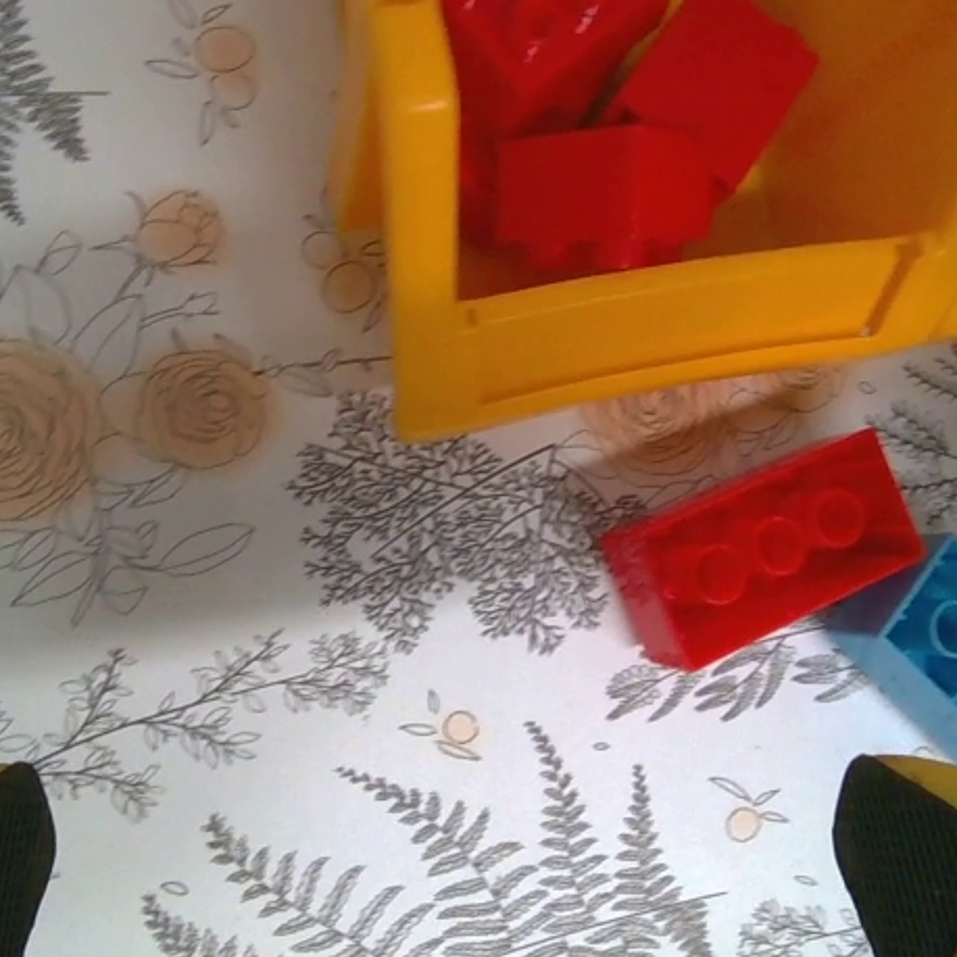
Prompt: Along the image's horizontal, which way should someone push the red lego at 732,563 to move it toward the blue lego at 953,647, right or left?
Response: right

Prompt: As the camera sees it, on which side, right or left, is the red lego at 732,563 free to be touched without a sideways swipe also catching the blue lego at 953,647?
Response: left

